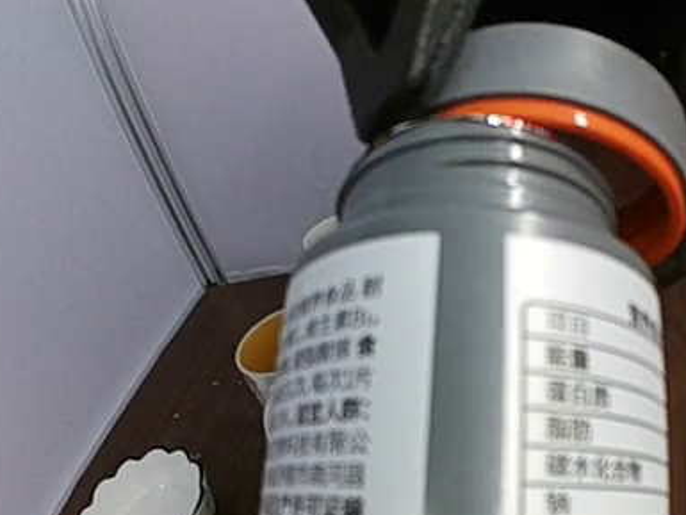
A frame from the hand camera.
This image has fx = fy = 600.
* **camera-to-spot at (514, 425) distance:** 5.1 centimetres
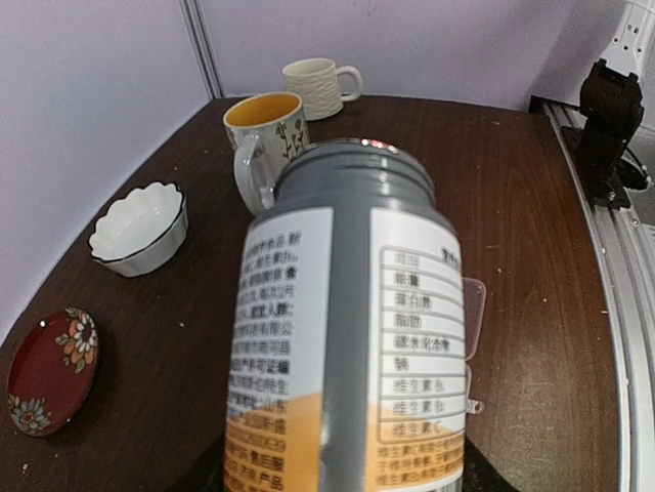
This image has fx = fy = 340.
* **camera-to-spot at (314, 159) distance:** 7.4 centimetres
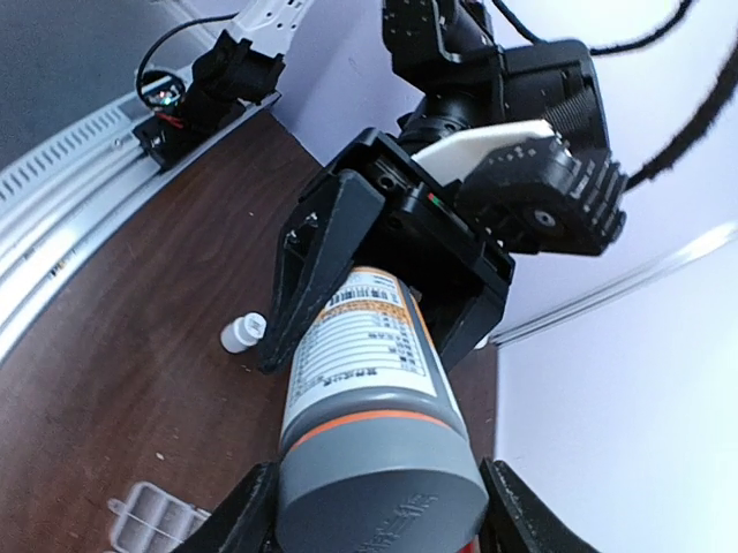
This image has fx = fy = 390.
* **camera-to-spot at (678, 389) distance:** 51.1 centimetres
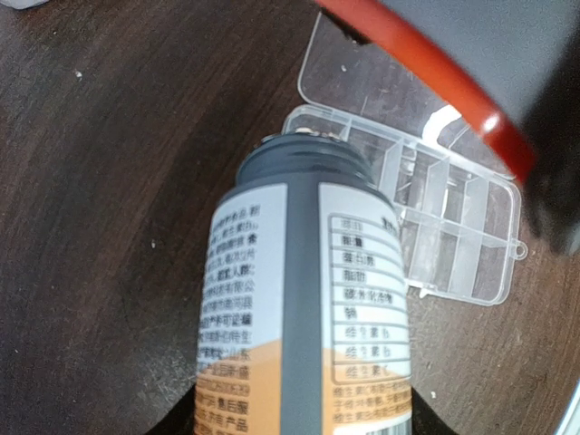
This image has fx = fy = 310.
* **camera-to-spot at (418, 185) distance:** 14.5 centimetres
